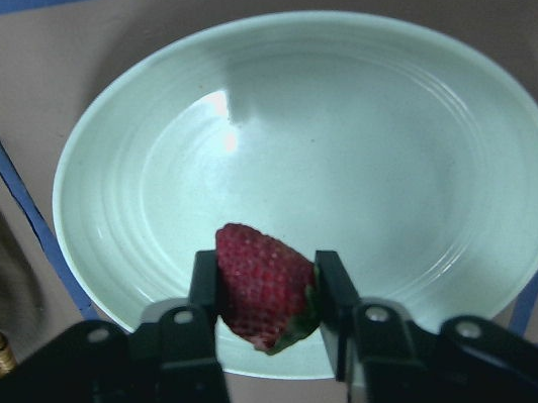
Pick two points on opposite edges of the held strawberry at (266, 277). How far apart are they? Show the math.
Actual span ≈ 3.5 cm
Opposite edges: (263, 234), (273, 353)
Apparent span = √((273 - 263)² + (353 - 234)²) = 119 px
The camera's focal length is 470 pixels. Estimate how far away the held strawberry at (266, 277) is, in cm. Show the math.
Distance from the camera = focal length · actual span / apparent span = 470 · 3.5 / 119 = 13.8 cm
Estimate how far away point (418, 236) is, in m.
0.21
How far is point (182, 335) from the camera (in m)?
0.10
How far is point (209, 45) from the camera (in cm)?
14.6
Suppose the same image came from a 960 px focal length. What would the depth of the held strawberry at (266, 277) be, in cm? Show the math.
Distance from the camera = focal length · actual span / apparent span = 960 · 3.5 / 119 = 28.2 cm
